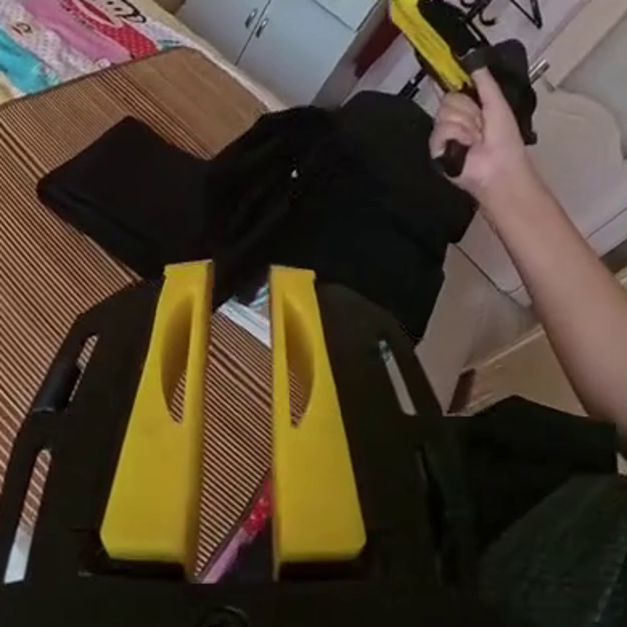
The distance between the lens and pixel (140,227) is 67.6 cm.
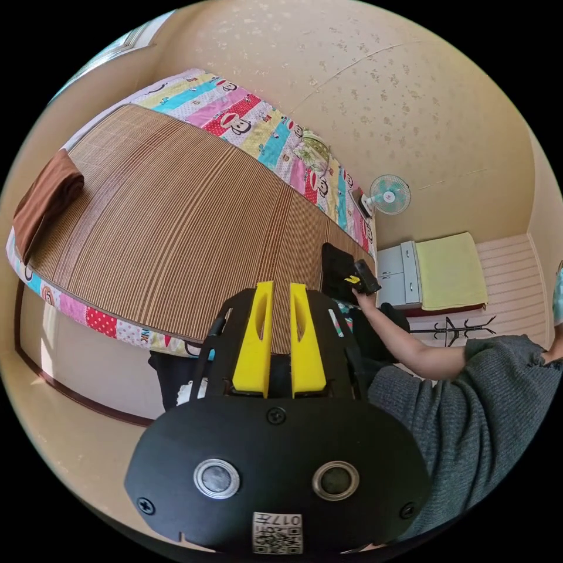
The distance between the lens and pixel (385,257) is 207.4 cm.
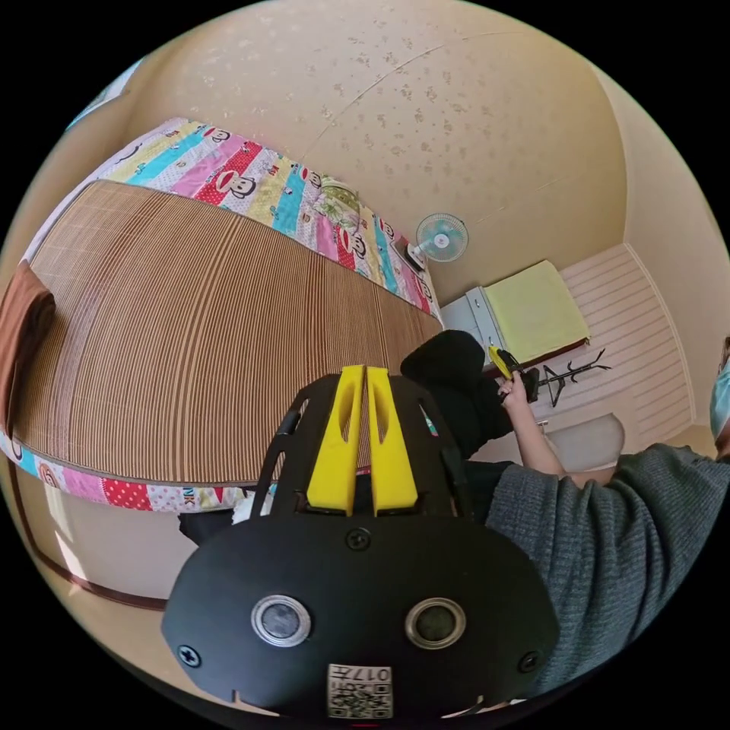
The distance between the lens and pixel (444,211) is 128.0 cm.
